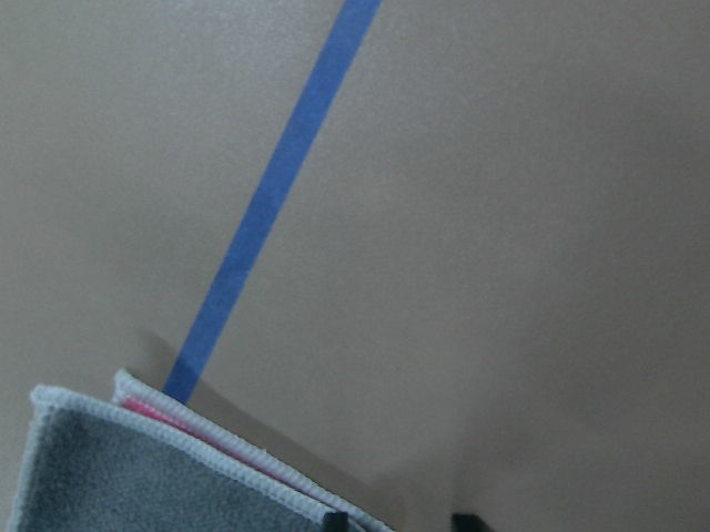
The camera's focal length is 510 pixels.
> Give the depth of point (295, 297) relative to the camera. I need it in cm. Roughly is fine.
16
> Which is farther away in this picture, point (618, 466) or point (191, 181)?
point (191, 181)
> If you stretched a string from point (295, 297) straight to point (457, 389), how long would it be? I need it in cm. Roughly is fine.
6
> Find the depth of point (631, 321). I need it in cm. Roughly is fine.
14
